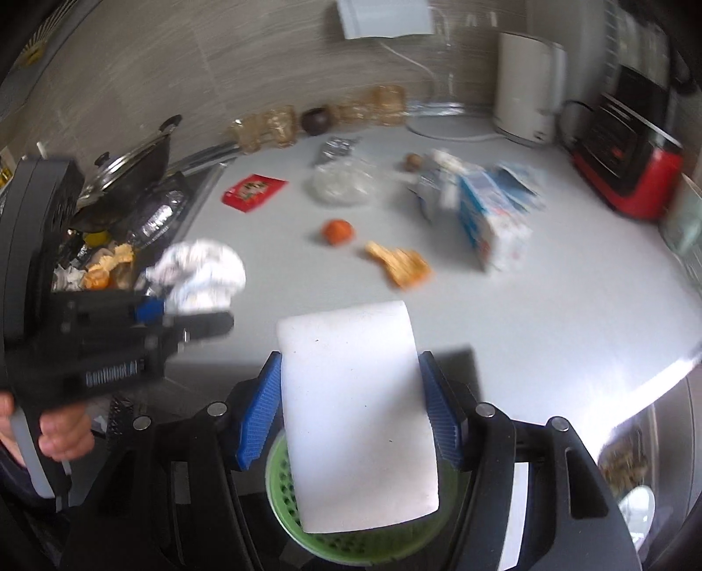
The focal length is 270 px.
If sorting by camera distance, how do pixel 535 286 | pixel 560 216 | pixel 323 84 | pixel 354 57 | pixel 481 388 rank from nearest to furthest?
pixel 481 388 < pixel 535 286 < pixel 560 216 < pixel 354 57 < pixel 323 84

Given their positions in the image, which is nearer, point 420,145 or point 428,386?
point 428,386

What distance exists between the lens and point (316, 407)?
105 mm

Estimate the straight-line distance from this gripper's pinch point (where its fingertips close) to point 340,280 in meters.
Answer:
0.18

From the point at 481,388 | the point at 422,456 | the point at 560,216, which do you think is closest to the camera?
the point at 422,456

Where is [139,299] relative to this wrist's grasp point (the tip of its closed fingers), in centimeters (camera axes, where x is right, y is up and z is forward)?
(-14.7, 2.9, 1.6)

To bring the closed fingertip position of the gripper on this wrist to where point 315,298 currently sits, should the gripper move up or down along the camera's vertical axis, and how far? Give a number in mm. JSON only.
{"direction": "up", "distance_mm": 27}

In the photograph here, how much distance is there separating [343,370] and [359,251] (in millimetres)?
223

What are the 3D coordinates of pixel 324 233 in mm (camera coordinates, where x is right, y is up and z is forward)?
(-31, 68, 324)

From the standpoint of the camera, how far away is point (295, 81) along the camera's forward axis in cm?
49.1

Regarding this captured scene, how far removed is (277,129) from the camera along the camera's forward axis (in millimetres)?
526

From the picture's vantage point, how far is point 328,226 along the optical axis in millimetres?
319

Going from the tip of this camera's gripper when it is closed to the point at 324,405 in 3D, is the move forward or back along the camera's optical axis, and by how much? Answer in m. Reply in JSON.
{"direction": "back", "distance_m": 0.024}

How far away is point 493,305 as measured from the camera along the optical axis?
0.25m

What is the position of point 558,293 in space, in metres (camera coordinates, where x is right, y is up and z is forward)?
(0.233, -0.005, 0.237)

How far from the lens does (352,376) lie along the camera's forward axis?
0.11 metres

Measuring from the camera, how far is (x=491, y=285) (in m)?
0.26

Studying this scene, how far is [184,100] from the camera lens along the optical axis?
0.48 m

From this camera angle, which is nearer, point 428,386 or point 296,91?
point 428,386

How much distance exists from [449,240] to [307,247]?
0.579ft

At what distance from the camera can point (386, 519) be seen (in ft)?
0.27

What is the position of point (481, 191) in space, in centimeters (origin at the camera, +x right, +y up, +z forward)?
(14.1, 10.5, 25.4)

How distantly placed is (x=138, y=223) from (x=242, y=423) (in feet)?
1.93

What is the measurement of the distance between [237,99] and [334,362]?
70.0 cm

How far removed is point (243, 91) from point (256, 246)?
1.525 ft

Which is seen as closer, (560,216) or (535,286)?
(535,286)

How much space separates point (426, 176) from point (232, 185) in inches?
15.35
